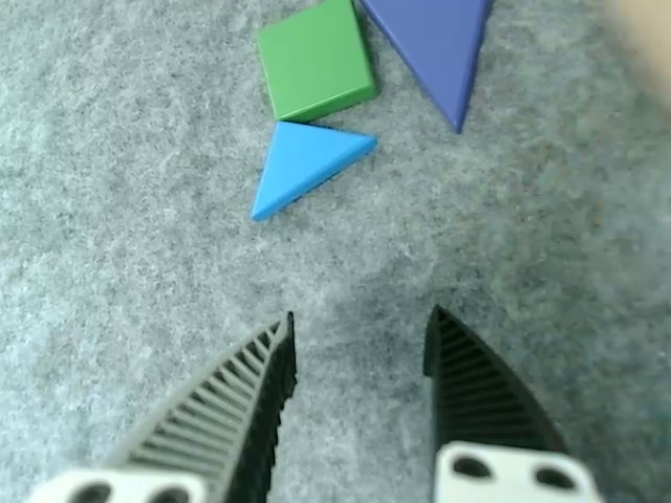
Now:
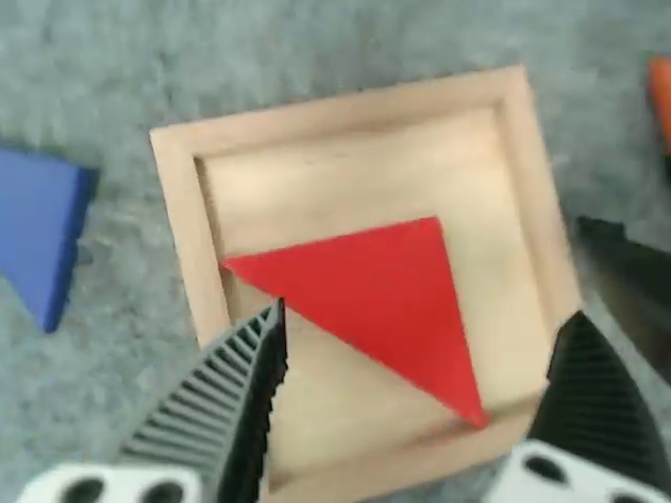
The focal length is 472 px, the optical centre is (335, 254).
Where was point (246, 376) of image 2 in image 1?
on the gripper
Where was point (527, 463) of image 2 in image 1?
on the gripper
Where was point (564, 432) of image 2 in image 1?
on the gripper
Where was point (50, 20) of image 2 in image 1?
out of view
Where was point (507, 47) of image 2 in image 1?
out of view
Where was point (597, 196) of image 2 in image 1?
out of view
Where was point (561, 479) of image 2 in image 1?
on the gripper
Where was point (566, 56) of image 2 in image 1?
out of view
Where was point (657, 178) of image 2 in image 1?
out of view
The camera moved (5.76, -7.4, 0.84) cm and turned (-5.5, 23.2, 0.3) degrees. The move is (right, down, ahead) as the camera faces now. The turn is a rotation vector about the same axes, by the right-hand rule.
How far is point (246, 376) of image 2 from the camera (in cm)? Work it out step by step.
Same point in image 1: it moves with the camera, so can't triangulate
Depth ≈ 9.6 cm
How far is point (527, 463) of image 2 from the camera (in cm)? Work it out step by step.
Same point in image 1: it moves with the camera, so can't triangulate
Depth ≈ 7.0 cm
